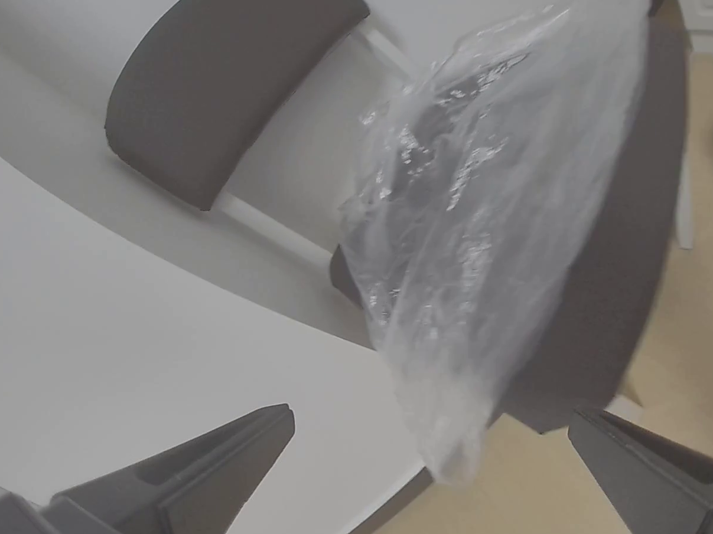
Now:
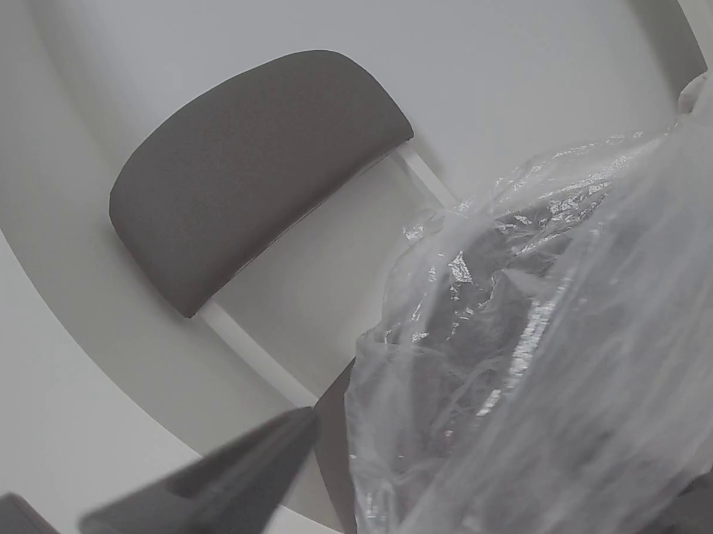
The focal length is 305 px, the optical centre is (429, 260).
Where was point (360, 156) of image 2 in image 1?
[326, 38]
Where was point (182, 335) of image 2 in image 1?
[204, 226]
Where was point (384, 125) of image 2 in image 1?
[341, 10]
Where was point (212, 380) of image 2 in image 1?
[242, 254]
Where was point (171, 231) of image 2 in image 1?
[174, 138]
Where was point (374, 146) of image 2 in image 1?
[337, 27]
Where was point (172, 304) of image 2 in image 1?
[189, 203]
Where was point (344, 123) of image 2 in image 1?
[306, 11]
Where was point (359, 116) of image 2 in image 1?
[318, 3]
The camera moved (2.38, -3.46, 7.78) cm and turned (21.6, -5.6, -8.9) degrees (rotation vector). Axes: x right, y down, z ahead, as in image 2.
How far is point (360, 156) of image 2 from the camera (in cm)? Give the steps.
Same point in image 1: (326, 38)
Lens distortion: too large to triangulate
Depth by eye ≈ 37.3 cm
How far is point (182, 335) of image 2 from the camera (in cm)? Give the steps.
Same point in image 1: (204, 226)
Lens distortion: too large to triangulate
Depth by eye ≈ 26.1 cm
